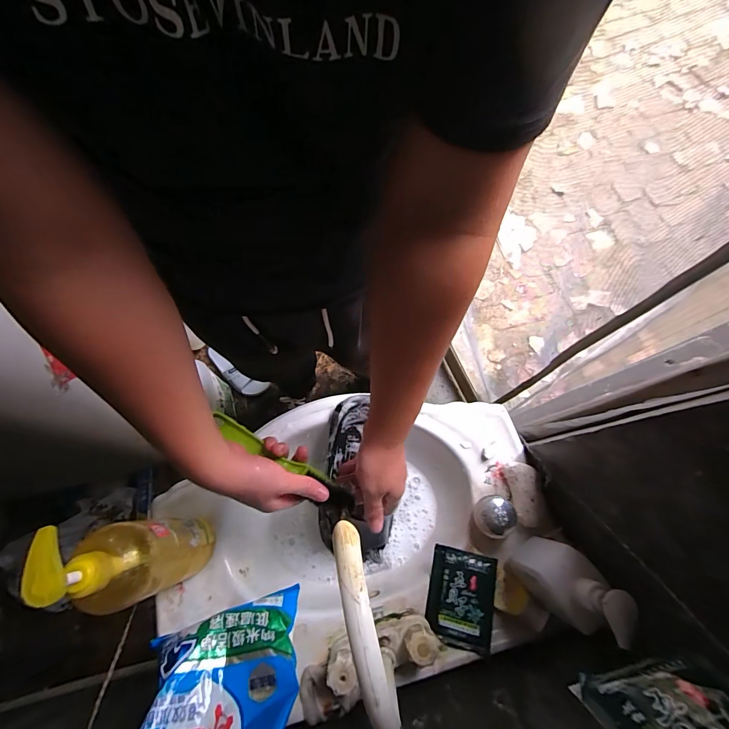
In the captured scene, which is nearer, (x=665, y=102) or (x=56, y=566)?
(x=56, y=566)

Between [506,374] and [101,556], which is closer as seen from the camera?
[101,556]

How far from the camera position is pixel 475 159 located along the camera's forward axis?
0.249m

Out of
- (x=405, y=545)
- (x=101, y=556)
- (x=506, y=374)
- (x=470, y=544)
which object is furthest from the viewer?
(x=506, y=374)

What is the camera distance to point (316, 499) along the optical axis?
18.14 inches

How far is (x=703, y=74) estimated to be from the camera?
1770 millimetres

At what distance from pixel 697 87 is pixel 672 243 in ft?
2.527

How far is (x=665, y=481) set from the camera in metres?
0.359

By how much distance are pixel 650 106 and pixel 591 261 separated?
952mm

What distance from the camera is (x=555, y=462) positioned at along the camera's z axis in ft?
1.699

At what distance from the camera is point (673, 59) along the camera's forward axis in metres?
1.870

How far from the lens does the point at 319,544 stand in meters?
0.618

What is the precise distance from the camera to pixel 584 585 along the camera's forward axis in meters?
0.404

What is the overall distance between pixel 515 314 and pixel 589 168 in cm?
84.4

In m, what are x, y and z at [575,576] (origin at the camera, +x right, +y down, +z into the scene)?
(0.241, 0.242, 0.420)

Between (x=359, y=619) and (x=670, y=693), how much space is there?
20.6 centimetres

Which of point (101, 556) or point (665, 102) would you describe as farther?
point (665, 102)

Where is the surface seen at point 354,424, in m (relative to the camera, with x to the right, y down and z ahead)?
(-0.017, 0.097, 0.595)

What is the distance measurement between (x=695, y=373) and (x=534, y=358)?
0.997 meters

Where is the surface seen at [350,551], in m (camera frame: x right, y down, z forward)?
(-0.013, 0.170, 0.335)

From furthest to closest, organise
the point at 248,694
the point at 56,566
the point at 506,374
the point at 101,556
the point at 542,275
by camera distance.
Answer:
the point at 542,275
the point at 506,374
the point at 248,694
the point at 101,556
the point at 56,566

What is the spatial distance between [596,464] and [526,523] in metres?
0.159

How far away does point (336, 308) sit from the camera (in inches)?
18.99
